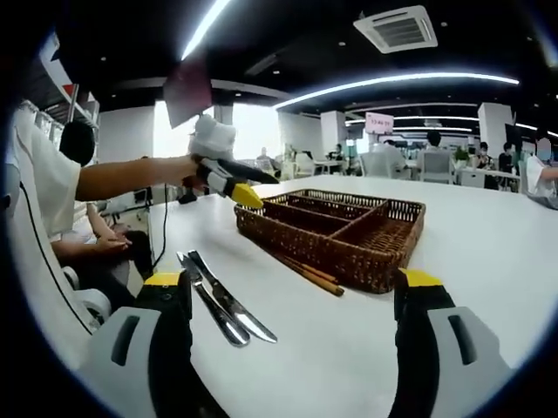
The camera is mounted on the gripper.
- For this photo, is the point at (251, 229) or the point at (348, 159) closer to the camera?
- The point at (251, 229)
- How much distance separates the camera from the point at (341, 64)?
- 292 centimeters
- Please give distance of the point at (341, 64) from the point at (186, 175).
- 386 centimeters
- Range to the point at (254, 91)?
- 416 centimeters
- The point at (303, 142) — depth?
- 593 centimeters
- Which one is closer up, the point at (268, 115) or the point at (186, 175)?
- The point at (186, 175)
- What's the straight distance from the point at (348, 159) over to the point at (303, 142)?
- 240 centimeters
